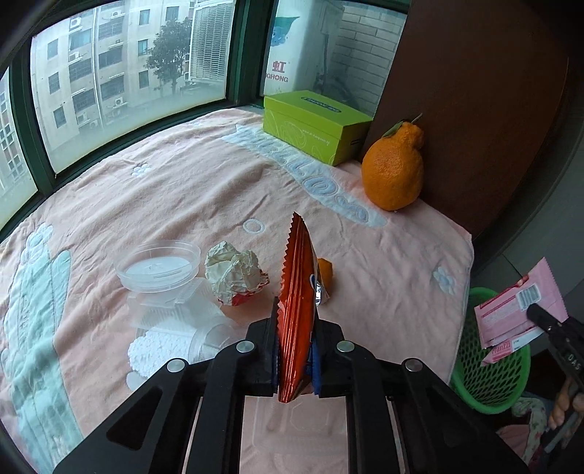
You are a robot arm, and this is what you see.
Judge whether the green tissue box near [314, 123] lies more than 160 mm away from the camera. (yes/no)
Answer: yes
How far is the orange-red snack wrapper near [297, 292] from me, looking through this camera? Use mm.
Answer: 89 mm
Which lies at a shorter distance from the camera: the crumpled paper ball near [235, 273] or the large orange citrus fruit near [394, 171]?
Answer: the crumpled paper ball
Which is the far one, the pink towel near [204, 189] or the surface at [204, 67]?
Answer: the surface at [204, 67]
